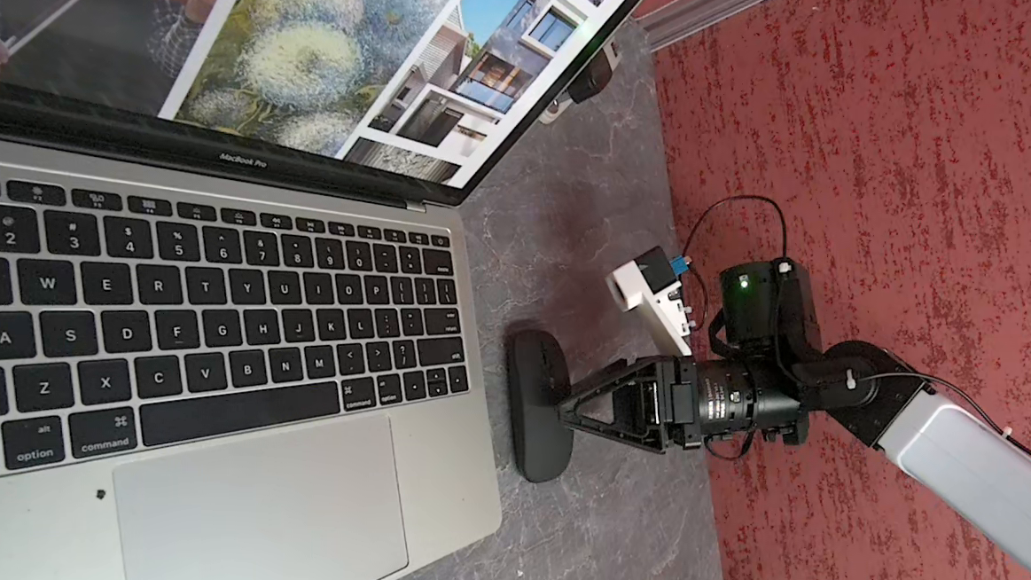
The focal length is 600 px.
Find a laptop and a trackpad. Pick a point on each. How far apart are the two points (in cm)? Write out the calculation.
Laptop: pixel (150, 73), depth ~ 23.6 cm
Trackpad: pixel (256, 523), depth ~ 28.3 cm
Offset in the image plane ~ 18.0 cm
Depth offset = 28.3 - 23.6 = 4.7 cm
Total distance = sqrt(offset in the image plane**2 + depth offset**2) = sqrt(18.0**2 + 4.7**2) = 18.6 cm
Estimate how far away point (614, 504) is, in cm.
57.1
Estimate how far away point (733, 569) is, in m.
0.81
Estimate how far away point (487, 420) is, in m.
0.42
